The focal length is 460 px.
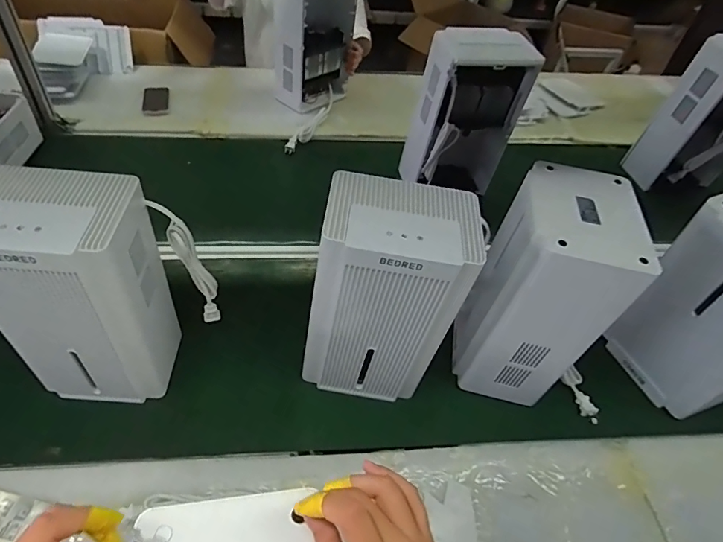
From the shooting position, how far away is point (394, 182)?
1.977 feet

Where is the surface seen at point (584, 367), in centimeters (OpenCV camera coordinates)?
(42.1, 18.4, 91.7)

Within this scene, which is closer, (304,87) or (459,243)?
(459,243)

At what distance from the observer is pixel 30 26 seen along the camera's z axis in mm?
1265

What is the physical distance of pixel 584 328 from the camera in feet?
2.16

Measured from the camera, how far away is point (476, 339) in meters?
0.76

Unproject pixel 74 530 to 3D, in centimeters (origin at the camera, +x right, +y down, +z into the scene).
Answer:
(-16.3, 14.7, 24.5)

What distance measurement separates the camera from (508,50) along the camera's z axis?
0.91 metres

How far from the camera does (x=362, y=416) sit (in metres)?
0.92

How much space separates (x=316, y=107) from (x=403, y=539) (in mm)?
1203

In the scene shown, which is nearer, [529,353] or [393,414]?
[529,353]

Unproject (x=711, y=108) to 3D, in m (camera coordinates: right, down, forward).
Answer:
(0.774, -0.363, 1.100)

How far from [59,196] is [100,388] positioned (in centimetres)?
32.8

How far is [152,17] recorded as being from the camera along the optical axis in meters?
1.66

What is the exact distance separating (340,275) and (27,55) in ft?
3.38

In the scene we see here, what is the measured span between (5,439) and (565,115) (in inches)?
63.36

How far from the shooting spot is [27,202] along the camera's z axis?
0.49m

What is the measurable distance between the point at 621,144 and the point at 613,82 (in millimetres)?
351

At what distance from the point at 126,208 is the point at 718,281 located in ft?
2.61

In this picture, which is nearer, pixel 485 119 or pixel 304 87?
pixel 485 119

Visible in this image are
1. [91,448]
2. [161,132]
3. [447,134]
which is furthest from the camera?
[161,132]

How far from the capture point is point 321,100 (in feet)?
4.35

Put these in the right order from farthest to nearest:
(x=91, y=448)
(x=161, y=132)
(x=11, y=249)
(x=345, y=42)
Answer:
(x=345, y=42)
(x=161, y=132)
(x=91, y=448)
(x=11, y=249)
